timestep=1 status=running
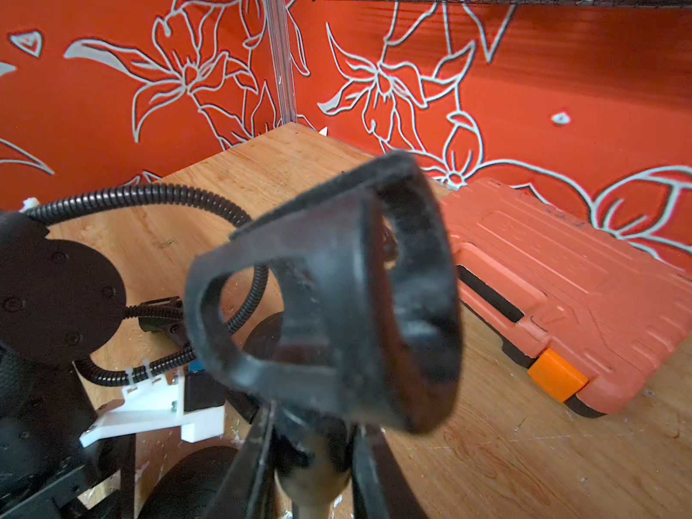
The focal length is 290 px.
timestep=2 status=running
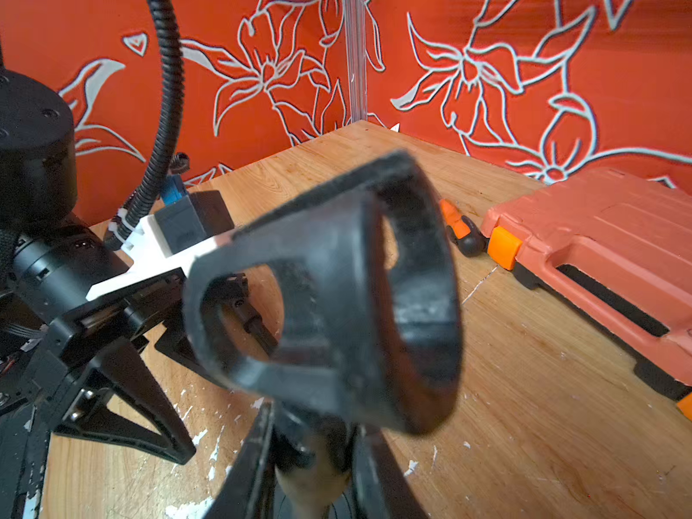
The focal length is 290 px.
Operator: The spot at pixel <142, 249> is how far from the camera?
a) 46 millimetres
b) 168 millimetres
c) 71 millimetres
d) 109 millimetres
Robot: b)
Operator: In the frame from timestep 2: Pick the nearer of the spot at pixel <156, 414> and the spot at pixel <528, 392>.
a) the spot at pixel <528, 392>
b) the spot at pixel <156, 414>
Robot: b)
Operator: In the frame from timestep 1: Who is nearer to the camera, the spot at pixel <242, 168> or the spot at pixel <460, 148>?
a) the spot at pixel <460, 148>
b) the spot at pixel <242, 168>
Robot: a)
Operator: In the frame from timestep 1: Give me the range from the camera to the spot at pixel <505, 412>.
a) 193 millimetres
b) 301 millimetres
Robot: b)
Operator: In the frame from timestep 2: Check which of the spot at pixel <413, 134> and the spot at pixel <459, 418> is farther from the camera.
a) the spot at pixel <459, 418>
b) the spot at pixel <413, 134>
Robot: b)
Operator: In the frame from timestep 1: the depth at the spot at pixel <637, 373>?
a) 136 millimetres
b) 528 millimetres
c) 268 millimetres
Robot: c)
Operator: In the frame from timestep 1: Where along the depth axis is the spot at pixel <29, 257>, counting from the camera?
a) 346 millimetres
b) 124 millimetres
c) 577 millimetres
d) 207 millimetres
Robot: b)
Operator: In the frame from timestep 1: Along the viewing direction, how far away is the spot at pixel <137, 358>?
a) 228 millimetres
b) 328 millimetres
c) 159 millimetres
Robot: b)
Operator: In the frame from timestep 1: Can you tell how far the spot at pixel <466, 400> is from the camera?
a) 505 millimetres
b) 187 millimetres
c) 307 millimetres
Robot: c)
